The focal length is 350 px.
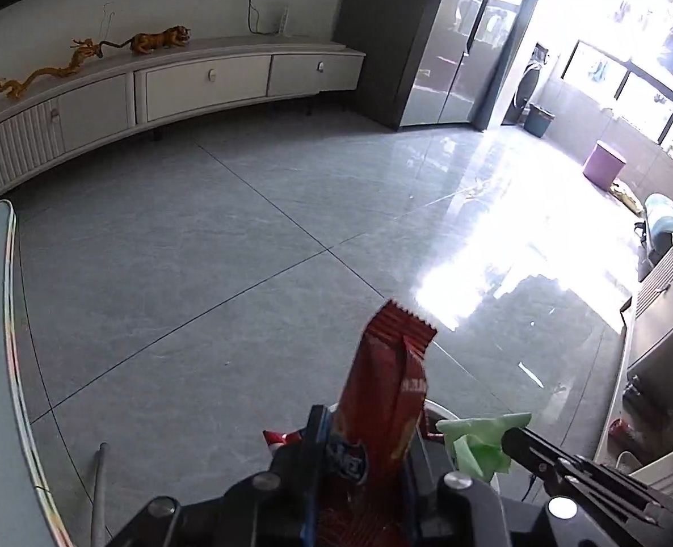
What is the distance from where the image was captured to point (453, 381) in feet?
2.425

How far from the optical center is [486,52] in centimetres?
176.7

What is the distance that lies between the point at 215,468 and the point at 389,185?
113.7 cm

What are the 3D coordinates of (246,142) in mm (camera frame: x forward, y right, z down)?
(1388, -386, -569)

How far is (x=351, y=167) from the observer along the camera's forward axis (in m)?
1.374

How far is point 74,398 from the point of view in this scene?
0.531 metres

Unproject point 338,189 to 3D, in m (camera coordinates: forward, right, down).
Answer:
(1.224, 0.005, -0.300)

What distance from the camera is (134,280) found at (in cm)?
77.6

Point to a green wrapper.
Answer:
[473,443]

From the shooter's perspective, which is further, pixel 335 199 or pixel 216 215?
pixel 335 199

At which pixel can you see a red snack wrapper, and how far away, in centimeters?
(382,424), 8.2 centimeters

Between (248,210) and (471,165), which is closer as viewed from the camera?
(248,210)

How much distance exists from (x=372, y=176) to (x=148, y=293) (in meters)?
0.940

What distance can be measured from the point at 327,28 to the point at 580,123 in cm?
280.4

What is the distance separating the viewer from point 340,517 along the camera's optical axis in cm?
8.2

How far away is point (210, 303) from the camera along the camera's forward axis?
0.770 meters

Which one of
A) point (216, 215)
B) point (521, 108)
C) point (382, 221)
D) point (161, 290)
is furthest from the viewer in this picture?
point (521, 108)

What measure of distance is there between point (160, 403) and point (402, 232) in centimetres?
85.7

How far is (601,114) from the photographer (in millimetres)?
2577
